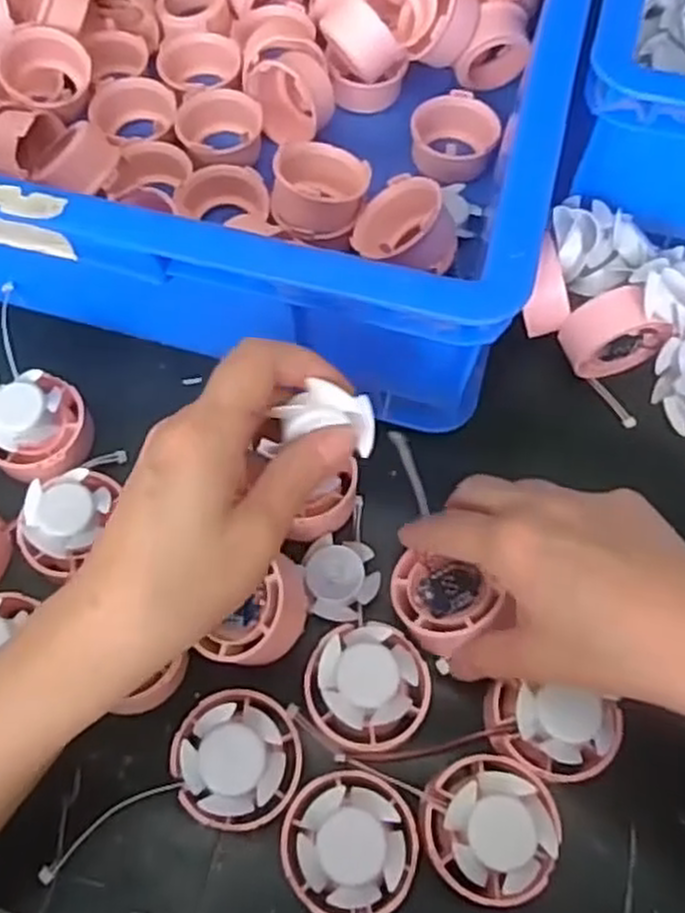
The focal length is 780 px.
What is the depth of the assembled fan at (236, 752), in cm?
33.1
